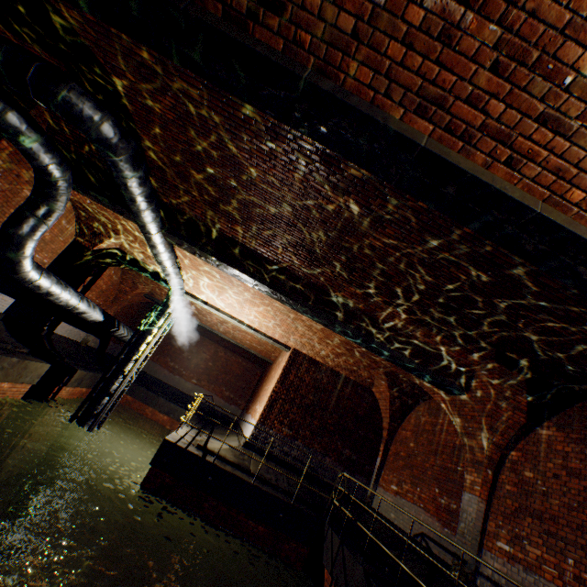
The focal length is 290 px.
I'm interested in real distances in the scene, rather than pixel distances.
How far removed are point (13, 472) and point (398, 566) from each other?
13.6m

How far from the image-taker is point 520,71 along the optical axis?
222 cm

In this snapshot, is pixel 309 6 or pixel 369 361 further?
pixel 369 361

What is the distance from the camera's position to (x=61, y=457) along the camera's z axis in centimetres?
918

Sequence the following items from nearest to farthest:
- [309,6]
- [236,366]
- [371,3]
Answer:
1. [371,3]
2. [309,6]
3. [236,366]

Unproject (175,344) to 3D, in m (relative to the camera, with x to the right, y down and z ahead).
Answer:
(-8.21, 3.54, 20.44)

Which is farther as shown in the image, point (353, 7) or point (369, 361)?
point (369, 361)

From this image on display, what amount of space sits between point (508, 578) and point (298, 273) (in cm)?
561

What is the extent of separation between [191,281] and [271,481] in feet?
24.0

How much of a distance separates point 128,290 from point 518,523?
56.5ft

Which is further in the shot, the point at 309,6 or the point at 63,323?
the point at 63,323

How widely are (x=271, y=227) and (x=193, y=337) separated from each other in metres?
17.0

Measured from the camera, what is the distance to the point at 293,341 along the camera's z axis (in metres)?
11.6

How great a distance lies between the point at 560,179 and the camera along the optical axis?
2617mm

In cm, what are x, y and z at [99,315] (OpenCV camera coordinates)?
(-671, 78, 1015)

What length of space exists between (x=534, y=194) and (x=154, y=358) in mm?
21363

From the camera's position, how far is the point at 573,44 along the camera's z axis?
203 cm

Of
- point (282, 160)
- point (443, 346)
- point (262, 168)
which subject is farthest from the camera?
point (443, 346)

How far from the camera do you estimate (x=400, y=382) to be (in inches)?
410

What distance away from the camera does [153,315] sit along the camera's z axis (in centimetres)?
1138

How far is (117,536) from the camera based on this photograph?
719cm

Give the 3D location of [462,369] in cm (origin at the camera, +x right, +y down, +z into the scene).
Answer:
(402, 180, 696)

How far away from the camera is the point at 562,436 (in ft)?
19.6
